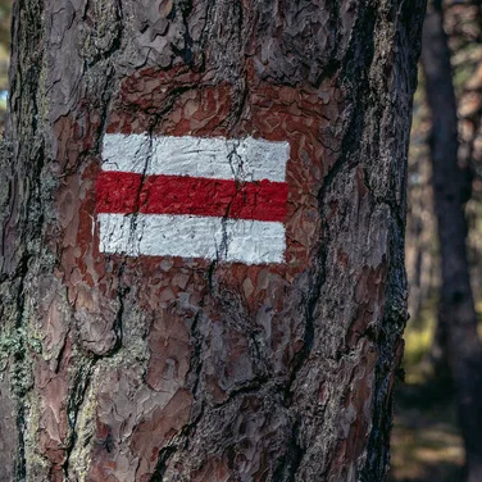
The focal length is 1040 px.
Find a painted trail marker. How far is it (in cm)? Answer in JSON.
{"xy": [194, 198], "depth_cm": 79.0}
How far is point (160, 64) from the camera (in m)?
0.789
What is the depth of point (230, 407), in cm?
78.6
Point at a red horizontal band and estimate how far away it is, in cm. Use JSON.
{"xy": [190, 196], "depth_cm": 79.1}
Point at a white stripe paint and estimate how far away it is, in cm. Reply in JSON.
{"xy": [196, 157], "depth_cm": 79.0}
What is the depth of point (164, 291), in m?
0.787
